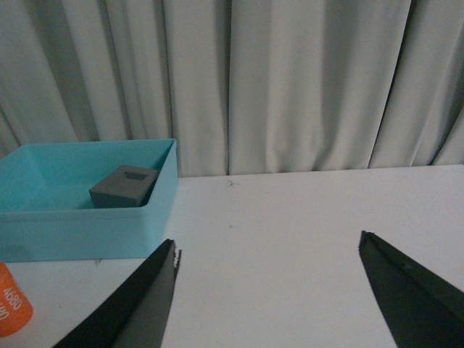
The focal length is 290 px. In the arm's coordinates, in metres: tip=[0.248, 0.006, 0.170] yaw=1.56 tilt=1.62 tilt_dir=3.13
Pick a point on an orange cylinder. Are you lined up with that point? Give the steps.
Orange cylinder: at (17, 311)
Going straight down, the gripper lands: below the image
Offset right in the image ≈ -0.273 m
Offset up in the image ≈ 0.150 m
Image right, in the arm's axes = (cos(yaw), sin(yaw)) = (cos(1.56), sin(1.56)) = (0.011, 1.000)
Image up, in the arm's axes = (-sin(yaw), cos(yaw)) = (-1.000, 0.011)
Move = offset right × image right + offset up × image up = -0.273 × (0.011, 1.000) + 0.150 × (-1.000, 0.011) = (-0.153, -0.271) m
Goal = tip + move = (0.248, 0.006) + (-0.153, -0.271) = (0.095, -0.265) m
Length of the move = √((-0.153)² + (-0.271)²) = 0.311 m
Lined up (within 0.02 m)? 0.311 ≥ 0.02, so no
